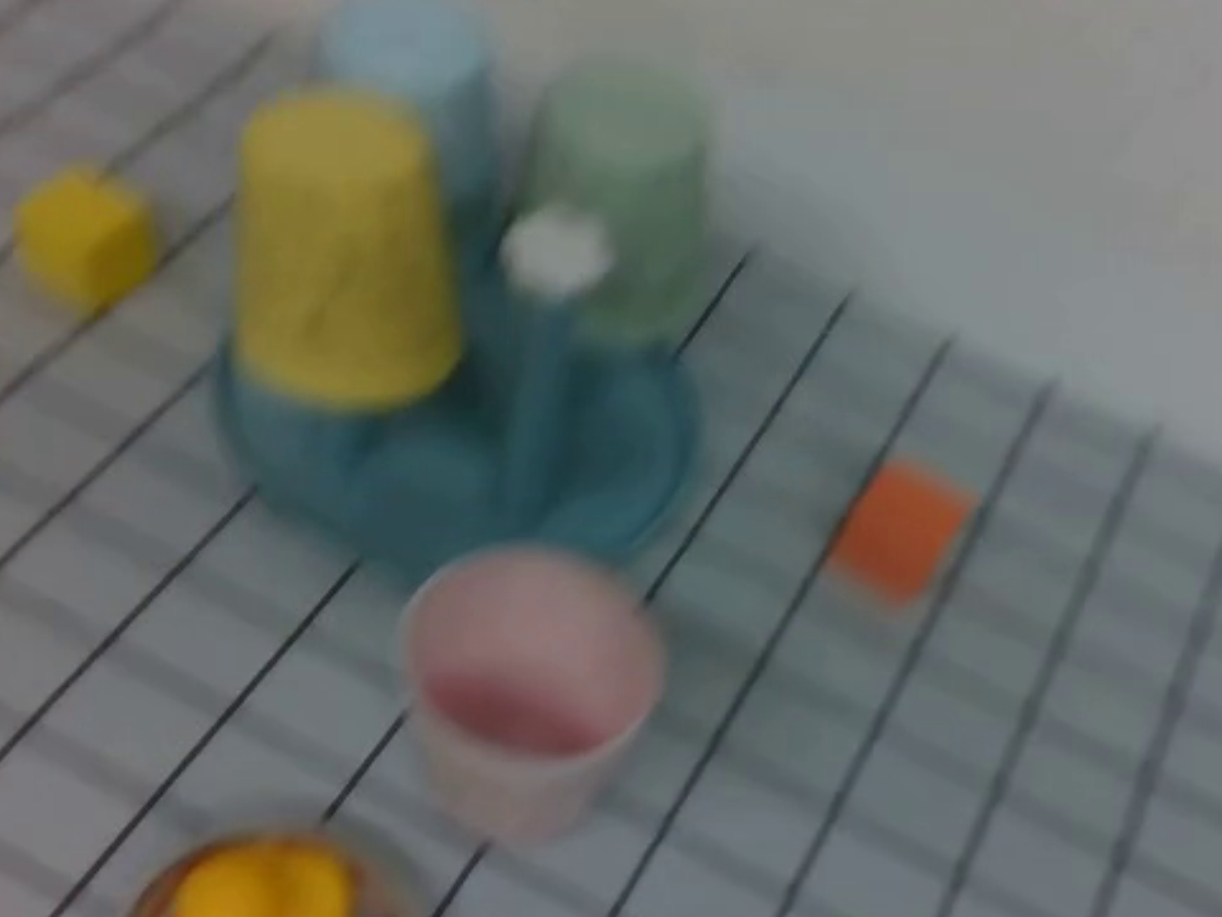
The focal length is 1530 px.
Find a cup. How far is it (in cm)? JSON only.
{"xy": [533, 655], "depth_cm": 50.7}
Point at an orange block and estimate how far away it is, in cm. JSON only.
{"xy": [905, 520], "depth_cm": 57.1}
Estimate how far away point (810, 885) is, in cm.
51.2
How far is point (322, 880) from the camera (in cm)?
46.2
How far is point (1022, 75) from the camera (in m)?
0.564
